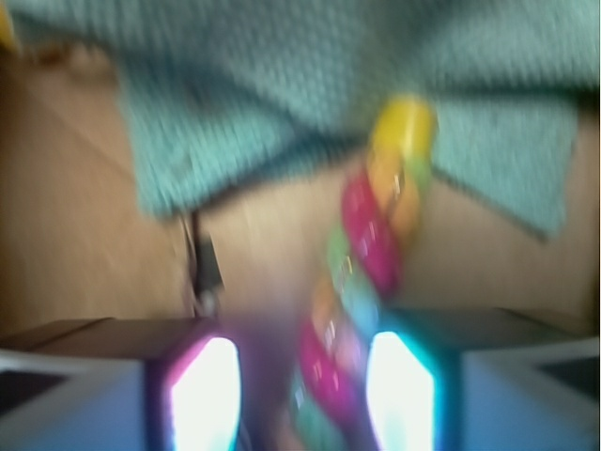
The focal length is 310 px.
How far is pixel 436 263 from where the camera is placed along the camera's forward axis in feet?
0.232

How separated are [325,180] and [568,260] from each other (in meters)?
0.058

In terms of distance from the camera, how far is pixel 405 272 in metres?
0.072

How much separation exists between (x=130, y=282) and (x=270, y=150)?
0.176ft

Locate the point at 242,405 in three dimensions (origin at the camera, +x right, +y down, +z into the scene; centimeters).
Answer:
(-1.1, 4.6, 7.9)

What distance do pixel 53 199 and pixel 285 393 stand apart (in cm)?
8.7

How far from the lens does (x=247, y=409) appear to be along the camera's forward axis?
0.079 m

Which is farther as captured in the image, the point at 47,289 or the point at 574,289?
the point at 47,289

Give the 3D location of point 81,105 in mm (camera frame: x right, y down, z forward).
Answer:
(-59, -36, 85)

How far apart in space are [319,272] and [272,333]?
1.9cm

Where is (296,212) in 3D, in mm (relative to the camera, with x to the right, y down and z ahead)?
(3, -4, 75)

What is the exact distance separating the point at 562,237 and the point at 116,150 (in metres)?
0.113

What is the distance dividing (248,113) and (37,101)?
77 millimetres

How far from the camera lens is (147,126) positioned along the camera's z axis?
2.49 inches

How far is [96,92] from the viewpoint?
0.084 meters

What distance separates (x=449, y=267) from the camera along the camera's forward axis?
0.070 metres

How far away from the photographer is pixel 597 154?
0.062 m

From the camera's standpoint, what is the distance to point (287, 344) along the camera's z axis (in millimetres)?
76

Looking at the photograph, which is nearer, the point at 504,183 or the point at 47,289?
the point at 504,183

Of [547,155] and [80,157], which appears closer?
[547,155]

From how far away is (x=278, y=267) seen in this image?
0.076 metres
